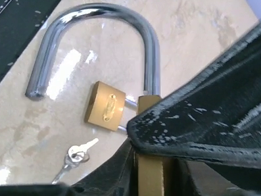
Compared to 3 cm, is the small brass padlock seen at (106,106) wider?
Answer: Yes
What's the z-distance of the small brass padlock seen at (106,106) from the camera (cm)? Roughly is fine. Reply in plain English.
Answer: The distance from the camera to the small brass padlock seen at (106,106) is 34 cm.
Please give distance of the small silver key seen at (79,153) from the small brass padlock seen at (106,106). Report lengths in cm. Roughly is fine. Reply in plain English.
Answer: In the real scene, the small silver key seen at (79,153) and the small brass padlock seen at (106,106) are separated by 7 cm, point to point.
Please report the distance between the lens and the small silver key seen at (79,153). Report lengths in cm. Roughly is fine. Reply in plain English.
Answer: Along the camera's viewing axis, the small silver key seen at (79,153) is 33 cm out.
